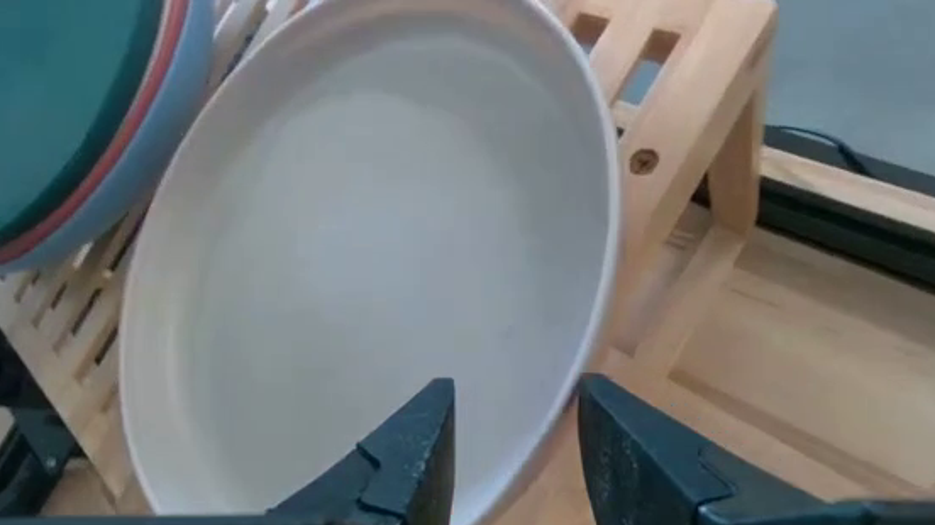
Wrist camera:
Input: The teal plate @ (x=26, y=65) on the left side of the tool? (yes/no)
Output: Yes
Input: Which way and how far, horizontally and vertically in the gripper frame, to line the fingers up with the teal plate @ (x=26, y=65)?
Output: 22.1 centimeters to the left and 7.2 centimeters up
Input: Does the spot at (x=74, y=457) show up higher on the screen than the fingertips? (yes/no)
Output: No
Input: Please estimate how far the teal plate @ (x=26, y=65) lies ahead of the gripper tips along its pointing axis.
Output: Roughly 18.8 centimeters
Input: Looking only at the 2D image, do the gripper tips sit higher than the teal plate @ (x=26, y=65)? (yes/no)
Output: No
